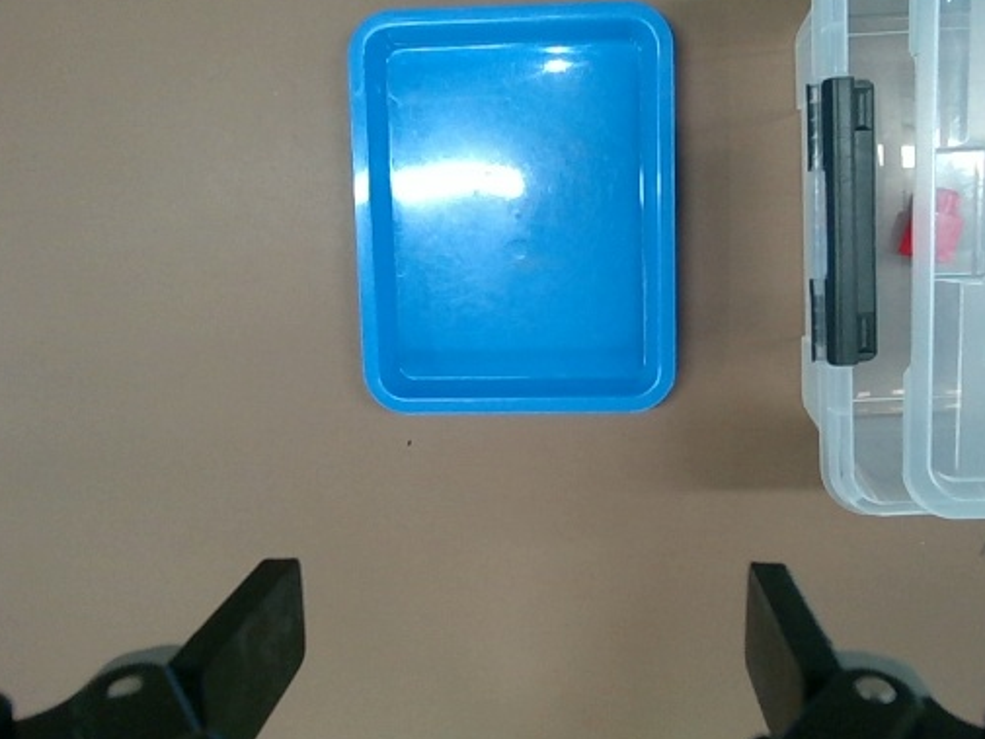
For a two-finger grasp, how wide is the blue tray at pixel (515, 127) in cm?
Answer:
approx. 26.5 cm
